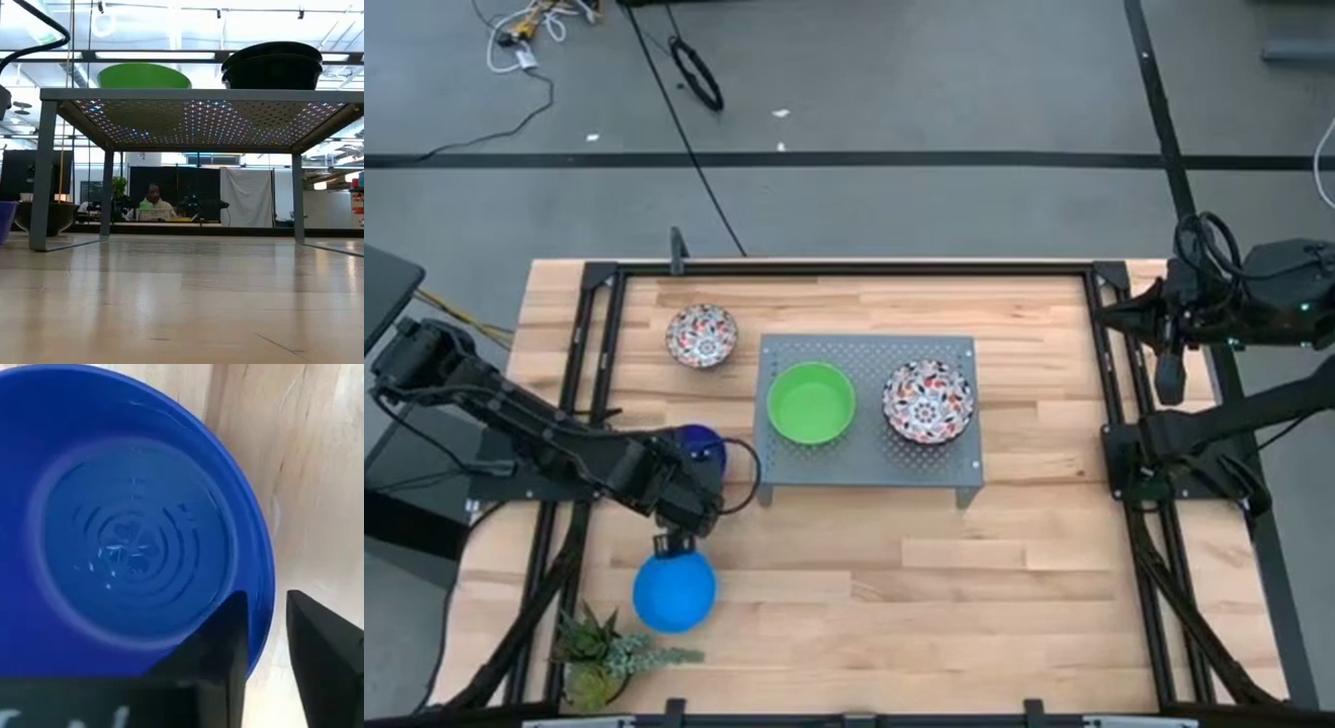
From where the picture was taken, the dark blue bowl at (82, 524) is about 15.2 centimetres away.
Along the camera's viewing axis, pixel (168, 639) is 15.3 centimetres out.
As far as I can tell, pixel (19, 392) is 10.7 centimetres from the camera.
